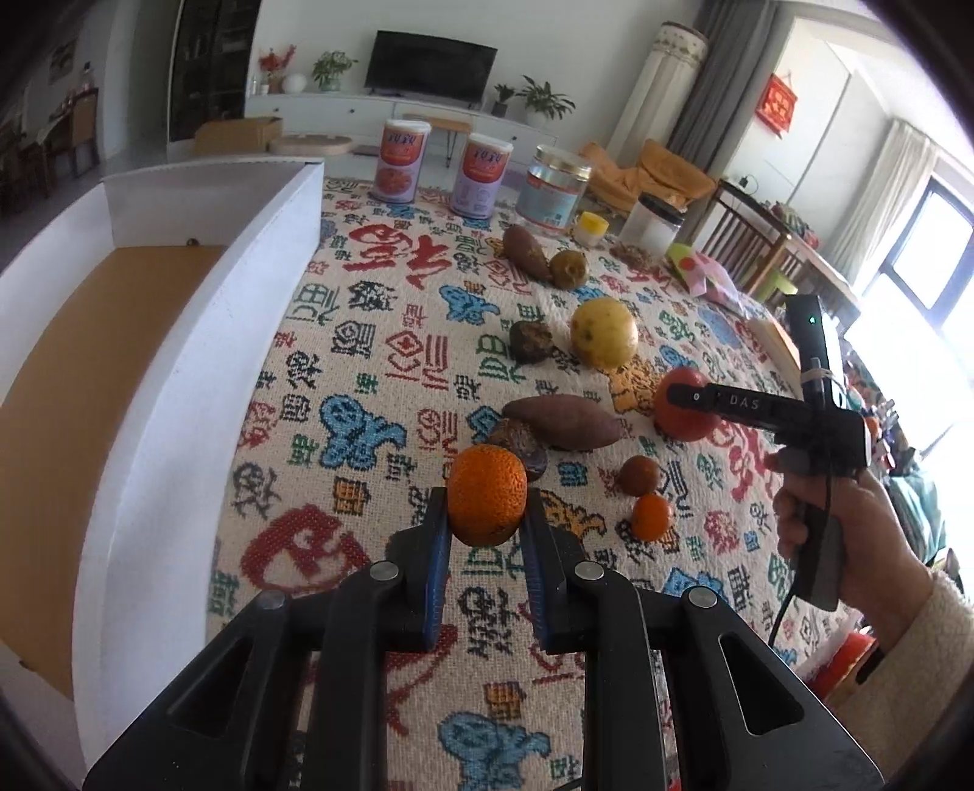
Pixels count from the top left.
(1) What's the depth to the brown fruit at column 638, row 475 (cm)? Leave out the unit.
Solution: 25.5
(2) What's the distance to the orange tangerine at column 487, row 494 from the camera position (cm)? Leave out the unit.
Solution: 10.9
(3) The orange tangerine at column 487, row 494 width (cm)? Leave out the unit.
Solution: 2.4
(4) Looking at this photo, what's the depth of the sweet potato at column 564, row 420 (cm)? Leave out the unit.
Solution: 25.8
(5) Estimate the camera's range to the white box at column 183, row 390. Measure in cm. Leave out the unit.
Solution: 12.9
